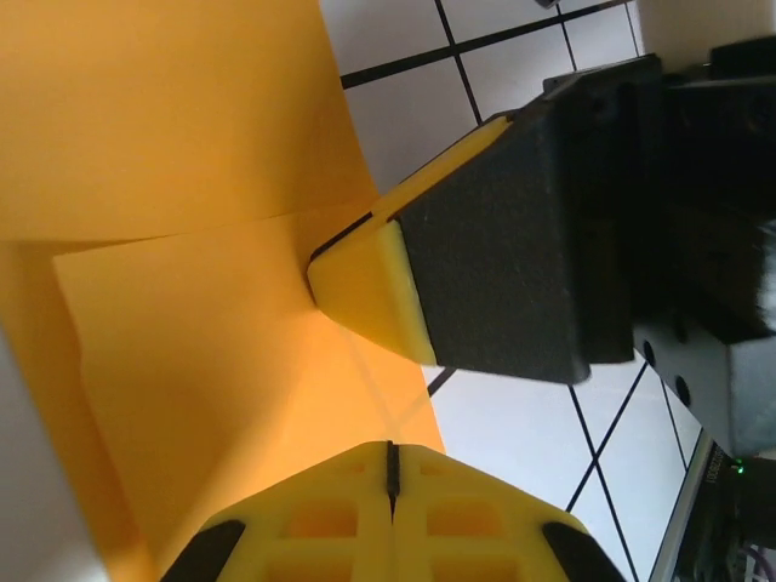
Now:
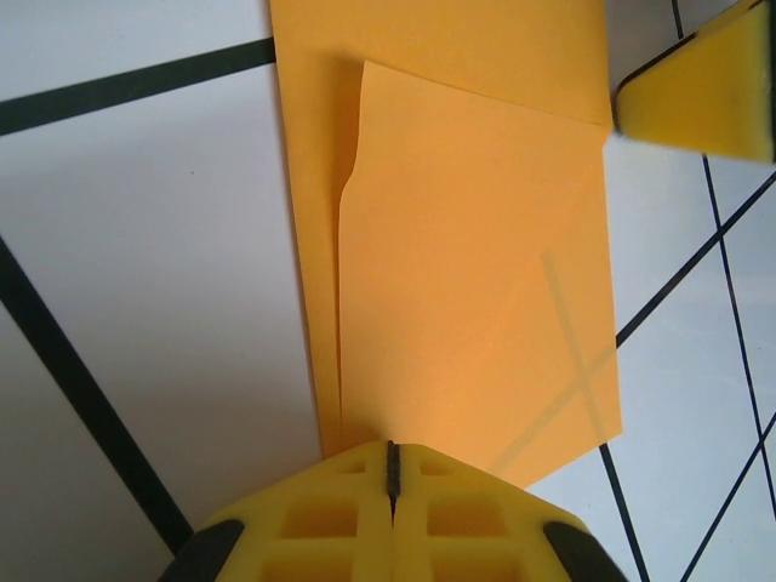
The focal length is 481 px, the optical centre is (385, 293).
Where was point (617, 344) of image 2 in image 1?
[430, 394]
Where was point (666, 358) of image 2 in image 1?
[485, 399]
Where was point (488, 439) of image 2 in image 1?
hidden
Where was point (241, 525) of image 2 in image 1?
on the gripper
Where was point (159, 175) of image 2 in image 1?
out of view
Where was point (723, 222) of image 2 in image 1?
hidden
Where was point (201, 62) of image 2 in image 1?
out of view
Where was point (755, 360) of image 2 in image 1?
[583, 388]
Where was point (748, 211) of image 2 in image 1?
hidden
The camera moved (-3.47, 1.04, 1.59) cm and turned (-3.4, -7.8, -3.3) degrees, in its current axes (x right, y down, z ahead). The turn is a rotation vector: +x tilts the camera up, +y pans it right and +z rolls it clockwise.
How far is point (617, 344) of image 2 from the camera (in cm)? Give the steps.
In image 1: (430, 394)
Lens distortion: small
Corrected for the turn = (430, 394) rotated by (3.4, 7.8, 3.3) degrees = (491, 371)
Disparity in x = 491 - 617 = -126 px
Pixels from centre = 491 - 385 = 106 px
Depth = (focal length * move right - pixels from centre * move ahead) / disparity = (481 * (-3.47) - 106 * 1.59) / (-126) = (-1669.07 - 168.54) / (-126) = -1837.61 / (-126) = 14.6 cm
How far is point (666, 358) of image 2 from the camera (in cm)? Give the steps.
In image 1: (485, 399)
Lens distortion: small
Corrected for the turn = (485, 399) rotated by (3.4, 7.8, 3.3) degrees = (548, 380)
Disparity in x = 548 - 666 = -118 px
Pixels from centre = 548 - 385 = 163 px
Depth = (focal length * move right - pixels from centre * move ahead) / disparity = (481 * (-3.47) - 163 * 1.59) / (-118) = (-1669.07 - 259.17) / (-118) = -1928.24 / (-118) = 16.3 cm
